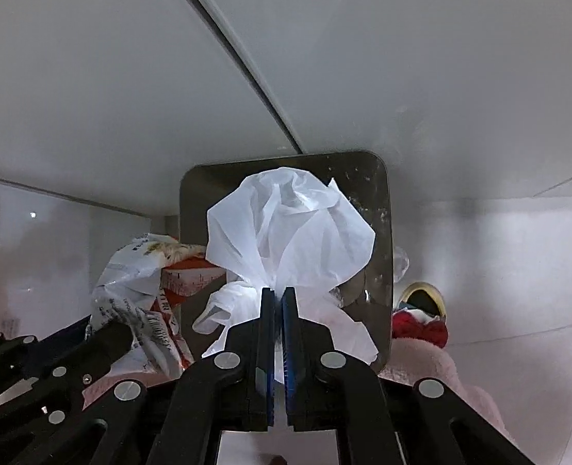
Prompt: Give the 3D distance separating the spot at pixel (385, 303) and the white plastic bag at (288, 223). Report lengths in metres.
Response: about 0.144 m

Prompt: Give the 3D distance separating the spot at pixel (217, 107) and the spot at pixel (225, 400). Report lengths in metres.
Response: about 0.168 m

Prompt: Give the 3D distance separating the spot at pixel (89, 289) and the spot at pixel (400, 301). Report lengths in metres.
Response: about 0.548 m

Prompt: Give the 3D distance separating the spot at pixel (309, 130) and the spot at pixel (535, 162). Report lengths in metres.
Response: about 0.261 m

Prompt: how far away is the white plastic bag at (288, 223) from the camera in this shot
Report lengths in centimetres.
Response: about 14.7 cm

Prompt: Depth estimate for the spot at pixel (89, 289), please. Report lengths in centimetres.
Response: about 45.2 cm

